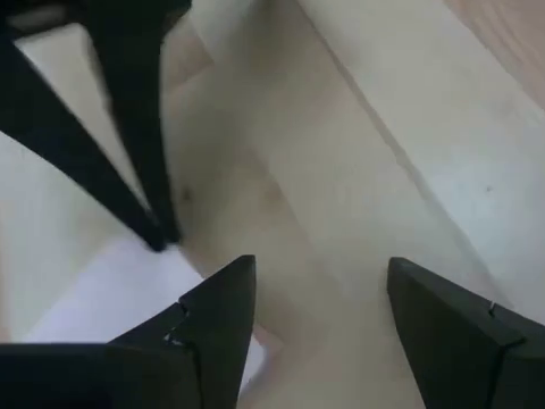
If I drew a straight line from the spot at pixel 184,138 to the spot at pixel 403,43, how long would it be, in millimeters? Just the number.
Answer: 93
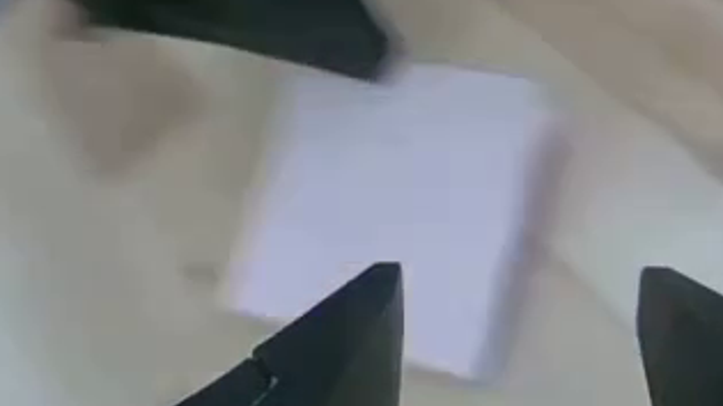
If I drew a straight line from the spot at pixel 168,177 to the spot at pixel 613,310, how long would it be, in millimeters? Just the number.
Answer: 151
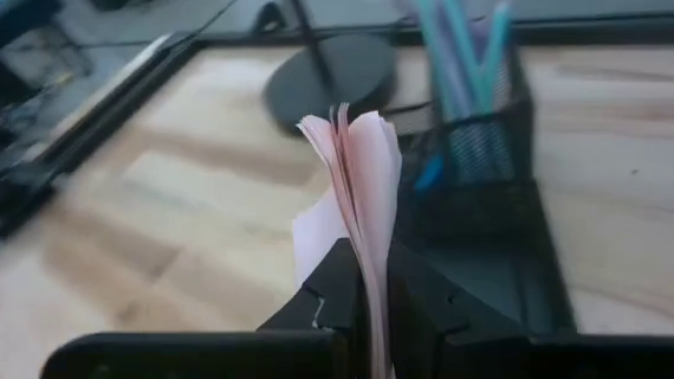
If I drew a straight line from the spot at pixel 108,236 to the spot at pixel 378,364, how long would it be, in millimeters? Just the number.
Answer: 421
